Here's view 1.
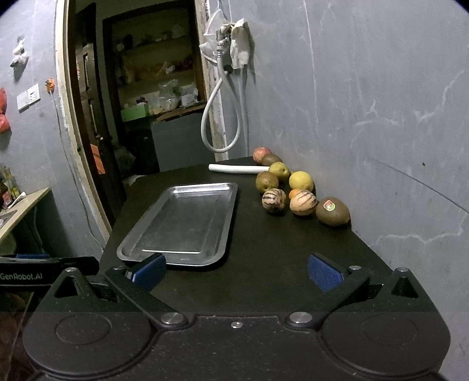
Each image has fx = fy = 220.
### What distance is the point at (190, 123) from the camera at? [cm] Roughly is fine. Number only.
131

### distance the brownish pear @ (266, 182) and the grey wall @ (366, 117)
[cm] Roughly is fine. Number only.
28

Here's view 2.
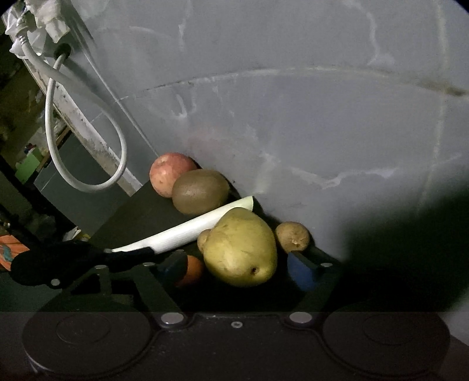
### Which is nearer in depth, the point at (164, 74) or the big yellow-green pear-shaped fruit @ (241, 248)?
big yellow-green pear-shaped fruit @ (241, 248)

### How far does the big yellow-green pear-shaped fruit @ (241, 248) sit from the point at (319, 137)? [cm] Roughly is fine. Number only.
7

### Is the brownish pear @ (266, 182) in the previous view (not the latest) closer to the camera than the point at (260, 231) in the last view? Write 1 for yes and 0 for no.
0

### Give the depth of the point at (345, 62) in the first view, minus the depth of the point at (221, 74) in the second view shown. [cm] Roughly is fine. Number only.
18

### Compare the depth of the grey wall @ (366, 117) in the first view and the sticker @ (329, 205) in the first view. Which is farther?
sticker

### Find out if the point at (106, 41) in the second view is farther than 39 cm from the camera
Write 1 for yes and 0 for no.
0

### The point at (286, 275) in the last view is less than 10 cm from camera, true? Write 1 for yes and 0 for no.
0

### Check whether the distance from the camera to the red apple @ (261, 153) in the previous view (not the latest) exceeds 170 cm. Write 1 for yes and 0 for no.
0

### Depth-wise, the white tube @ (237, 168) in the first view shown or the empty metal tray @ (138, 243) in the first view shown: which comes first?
empty metal tray

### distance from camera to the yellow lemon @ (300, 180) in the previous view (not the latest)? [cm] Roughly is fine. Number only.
49

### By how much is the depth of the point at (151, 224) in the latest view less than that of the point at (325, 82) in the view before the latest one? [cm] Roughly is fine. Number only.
7

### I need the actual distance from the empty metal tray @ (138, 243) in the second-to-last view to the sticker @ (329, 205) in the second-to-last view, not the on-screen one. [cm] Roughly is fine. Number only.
38

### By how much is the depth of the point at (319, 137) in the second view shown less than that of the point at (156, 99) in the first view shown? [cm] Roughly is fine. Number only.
189

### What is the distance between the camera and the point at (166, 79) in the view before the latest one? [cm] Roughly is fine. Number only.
192

